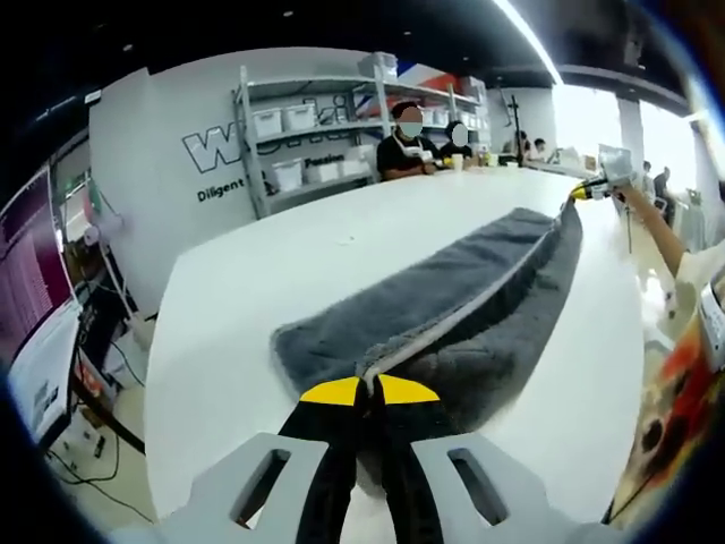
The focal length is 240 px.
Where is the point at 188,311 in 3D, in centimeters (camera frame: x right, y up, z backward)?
(-34.8, -7.7, -37.1)

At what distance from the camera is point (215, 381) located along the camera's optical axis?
222 mm

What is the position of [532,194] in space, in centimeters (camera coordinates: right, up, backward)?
(67.4, 31.3, -77.0)

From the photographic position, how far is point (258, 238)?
0.695 meters

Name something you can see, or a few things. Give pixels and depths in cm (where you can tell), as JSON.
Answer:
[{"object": "white table", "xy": [249, 294], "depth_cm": 39.4}, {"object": "gray towel", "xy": [454, 306]}]

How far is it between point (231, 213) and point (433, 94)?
330.9 centimetres

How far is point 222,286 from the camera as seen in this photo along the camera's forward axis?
17.37 inches

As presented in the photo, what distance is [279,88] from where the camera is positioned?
1781mm

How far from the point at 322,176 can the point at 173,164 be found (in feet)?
5.313

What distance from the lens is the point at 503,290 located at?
23.0 centimetres

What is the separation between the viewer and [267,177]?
2.381 meters

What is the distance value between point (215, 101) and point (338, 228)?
2.503 meters

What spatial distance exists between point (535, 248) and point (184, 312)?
2.074 feet

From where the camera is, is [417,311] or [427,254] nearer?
[417,311]

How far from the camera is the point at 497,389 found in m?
0.157

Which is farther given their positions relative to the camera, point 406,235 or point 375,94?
point 375,94

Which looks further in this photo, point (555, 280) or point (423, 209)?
point (423, 209)

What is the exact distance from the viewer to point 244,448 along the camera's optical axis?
2.33 inches
